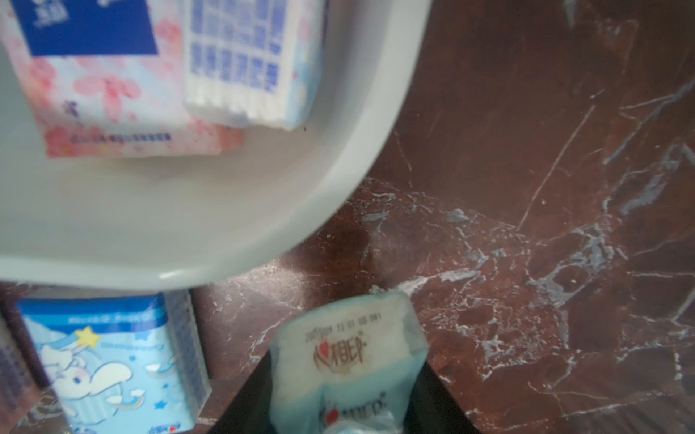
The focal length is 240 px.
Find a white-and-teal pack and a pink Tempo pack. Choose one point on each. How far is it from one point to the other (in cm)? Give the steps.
White-and-teal pack: pixel (348, 354), depth: about 7.7 cm
Pink Tempo pack: pixel (95, 53), depth: about 6.3 cm
Gap across the image: about 10.4 cm
Depth gap = 7.7 - 6.3 = 1.4 cm
Distance = sqrt(gap across the image^2 + depth gap^2) = sqrt(10.4^2 + 1.4^2) = 10.5 cm
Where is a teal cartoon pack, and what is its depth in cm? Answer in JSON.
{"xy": [119, 350], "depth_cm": 9.9}
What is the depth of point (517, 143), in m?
0.113
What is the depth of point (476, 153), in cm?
11.3
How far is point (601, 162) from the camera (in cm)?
11.9
